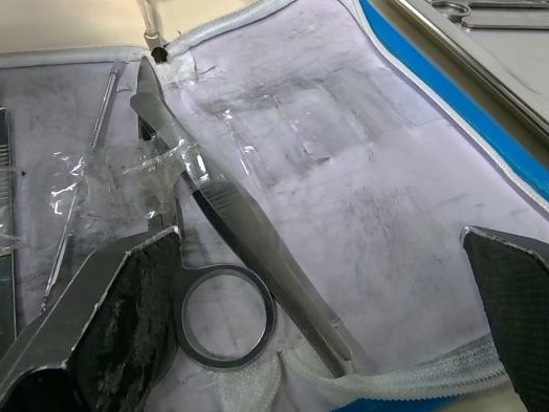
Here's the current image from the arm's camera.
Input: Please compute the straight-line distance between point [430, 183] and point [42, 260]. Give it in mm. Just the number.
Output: 105
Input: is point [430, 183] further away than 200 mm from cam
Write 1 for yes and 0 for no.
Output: 0
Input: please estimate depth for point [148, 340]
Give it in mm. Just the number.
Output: 78
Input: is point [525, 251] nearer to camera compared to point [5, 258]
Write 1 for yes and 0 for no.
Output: 1
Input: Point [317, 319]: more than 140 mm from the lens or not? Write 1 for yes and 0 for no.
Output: 0
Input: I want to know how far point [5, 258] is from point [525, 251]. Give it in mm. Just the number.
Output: 113
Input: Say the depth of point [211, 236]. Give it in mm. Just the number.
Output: 111
